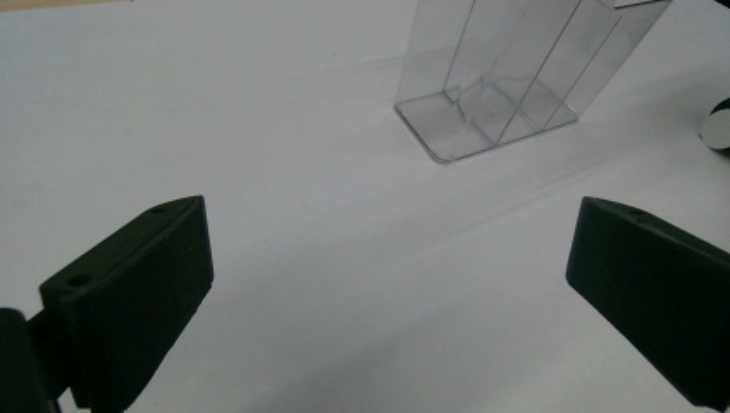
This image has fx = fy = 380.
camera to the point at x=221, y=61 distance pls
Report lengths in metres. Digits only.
0.255
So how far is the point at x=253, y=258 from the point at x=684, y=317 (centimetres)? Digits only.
15.2
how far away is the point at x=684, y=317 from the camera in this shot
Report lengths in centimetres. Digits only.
6.6
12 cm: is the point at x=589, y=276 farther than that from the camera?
No
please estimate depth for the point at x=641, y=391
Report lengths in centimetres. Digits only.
16.0
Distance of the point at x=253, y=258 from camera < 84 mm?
No
